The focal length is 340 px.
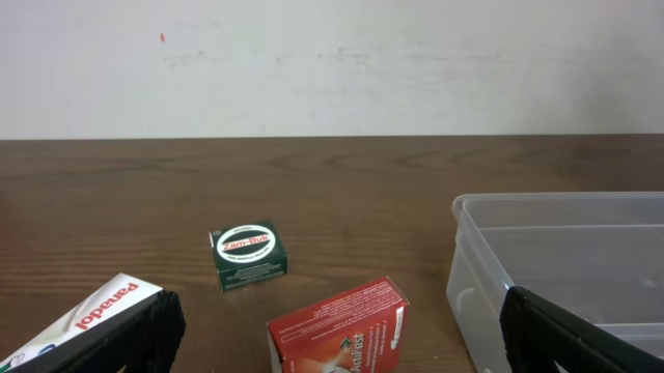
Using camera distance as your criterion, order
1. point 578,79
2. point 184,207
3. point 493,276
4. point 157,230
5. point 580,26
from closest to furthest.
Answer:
point 493,276 < point 157,230 < point 184,207 < point 580,26 < point 578,79

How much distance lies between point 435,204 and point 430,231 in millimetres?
59

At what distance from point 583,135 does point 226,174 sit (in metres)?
0.68

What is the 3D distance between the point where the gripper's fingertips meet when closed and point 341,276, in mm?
238

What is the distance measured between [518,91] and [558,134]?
0.451ft

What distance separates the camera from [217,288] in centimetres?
31.1

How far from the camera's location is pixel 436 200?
17.58 inches

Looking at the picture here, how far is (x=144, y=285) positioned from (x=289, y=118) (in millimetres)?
387

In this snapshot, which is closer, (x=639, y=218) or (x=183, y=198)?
(x=639, y=218)

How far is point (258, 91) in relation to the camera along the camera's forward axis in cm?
56.9

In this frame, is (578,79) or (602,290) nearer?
(602,290)

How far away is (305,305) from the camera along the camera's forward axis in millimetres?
297

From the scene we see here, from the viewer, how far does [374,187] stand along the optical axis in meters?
0.47

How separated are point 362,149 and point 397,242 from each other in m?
0.24

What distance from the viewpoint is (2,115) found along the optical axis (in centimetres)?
55.5

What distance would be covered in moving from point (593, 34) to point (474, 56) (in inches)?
8.02

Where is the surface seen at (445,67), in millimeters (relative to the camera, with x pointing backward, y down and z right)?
(-572, -203, 188)

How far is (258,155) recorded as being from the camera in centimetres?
54.3

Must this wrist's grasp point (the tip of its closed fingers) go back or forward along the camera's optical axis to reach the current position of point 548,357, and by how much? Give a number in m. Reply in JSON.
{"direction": "back", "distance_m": 0.019}

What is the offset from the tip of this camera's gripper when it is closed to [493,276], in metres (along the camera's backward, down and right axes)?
(-0.112, 0.021, 0.099)

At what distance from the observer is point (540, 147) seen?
60.5 cm

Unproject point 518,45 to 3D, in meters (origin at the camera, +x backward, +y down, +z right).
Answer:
(-0.561, -0.239, 0.307)

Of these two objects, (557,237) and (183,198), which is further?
(183,198)

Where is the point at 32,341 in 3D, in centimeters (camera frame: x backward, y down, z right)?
(-23.5, 10.9, -21.3)

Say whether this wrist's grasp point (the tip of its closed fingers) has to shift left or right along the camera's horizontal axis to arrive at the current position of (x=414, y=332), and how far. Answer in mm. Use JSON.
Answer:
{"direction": "right", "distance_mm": 66}

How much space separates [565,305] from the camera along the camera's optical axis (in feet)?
1.00

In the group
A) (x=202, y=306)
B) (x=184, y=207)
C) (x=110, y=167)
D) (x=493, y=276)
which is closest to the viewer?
(x=493, y=276)
